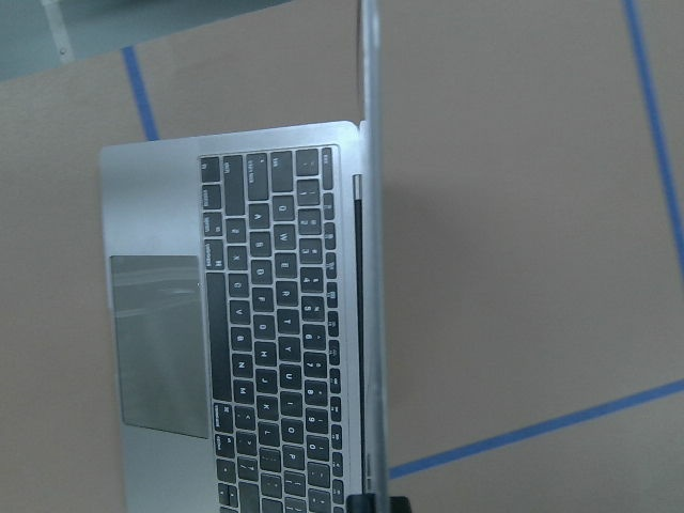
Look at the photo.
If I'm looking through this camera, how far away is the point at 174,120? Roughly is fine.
It's roughly 0.39 m from the lens.
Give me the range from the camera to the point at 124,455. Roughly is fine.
The camera is 0.39 m from the point at 124,455.
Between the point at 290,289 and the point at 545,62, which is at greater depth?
My answer is the point at 545,62.
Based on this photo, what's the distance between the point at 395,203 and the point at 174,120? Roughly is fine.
About 0.19 m apart.
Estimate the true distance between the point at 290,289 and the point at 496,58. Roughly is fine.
It's about 0.26 m.
